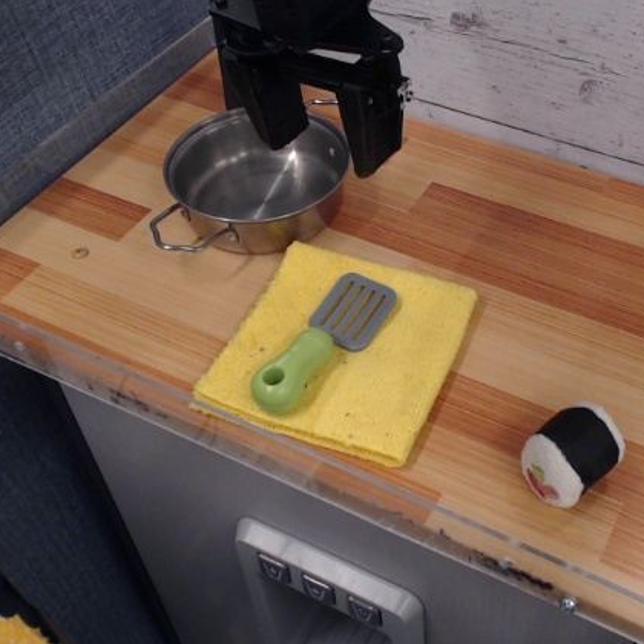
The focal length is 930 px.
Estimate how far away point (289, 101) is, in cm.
43.8
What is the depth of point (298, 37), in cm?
37.9
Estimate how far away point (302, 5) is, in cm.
36.7
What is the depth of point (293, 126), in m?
0.45
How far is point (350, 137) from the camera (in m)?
0.40
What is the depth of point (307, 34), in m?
0.38
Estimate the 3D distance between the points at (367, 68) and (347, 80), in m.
0.01
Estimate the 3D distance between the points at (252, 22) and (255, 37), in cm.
1.8
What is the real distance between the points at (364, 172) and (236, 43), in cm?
8.0
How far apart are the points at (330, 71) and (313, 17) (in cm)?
2.6
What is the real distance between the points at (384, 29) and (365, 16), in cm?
1.6
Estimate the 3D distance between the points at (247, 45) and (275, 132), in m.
0.04
